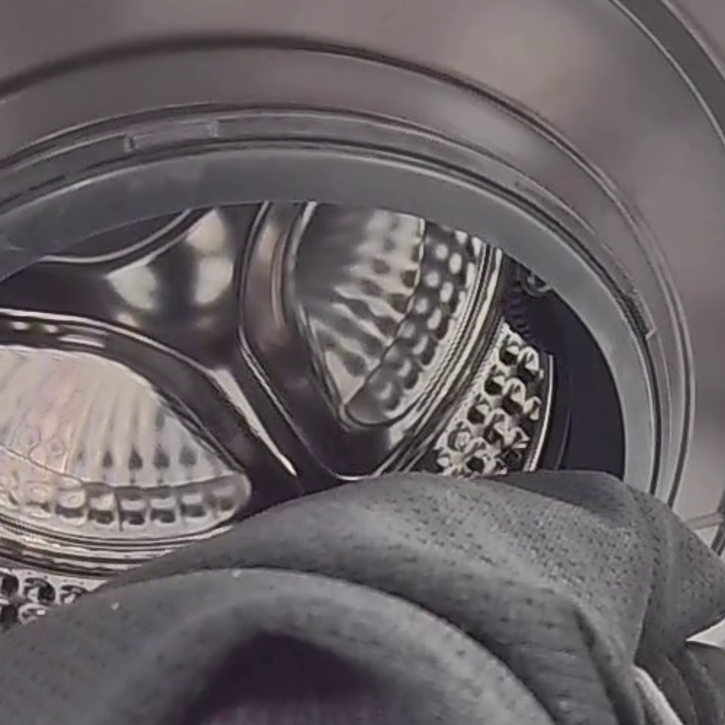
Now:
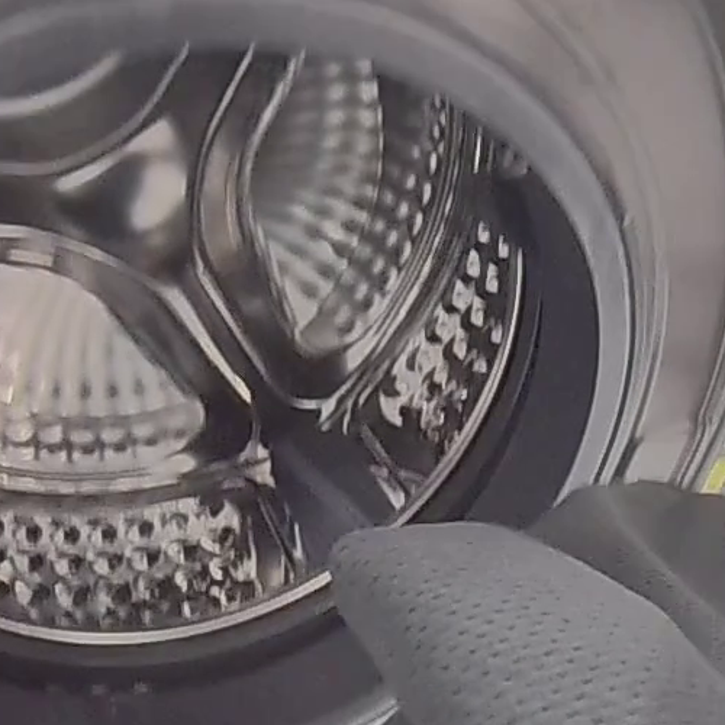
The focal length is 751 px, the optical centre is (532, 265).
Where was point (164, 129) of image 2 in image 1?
[211, 222]
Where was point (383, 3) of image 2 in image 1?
[405, 154]
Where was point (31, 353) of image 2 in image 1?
[83, 424]
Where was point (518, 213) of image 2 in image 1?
[546, 323]
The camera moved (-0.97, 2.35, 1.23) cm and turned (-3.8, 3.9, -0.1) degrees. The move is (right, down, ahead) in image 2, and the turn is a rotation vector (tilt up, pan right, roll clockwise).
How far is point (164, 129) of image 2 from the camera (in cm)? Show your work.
In image 1: (211, 222)
Lens distortion: too large to triangulate
Depth ≈ 42.7 cm
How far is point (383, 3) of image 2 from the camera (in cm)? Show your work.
In image 1: (405, 154)
Lens distortion: too large to triangulate
Depth ≈ 18.4 cm
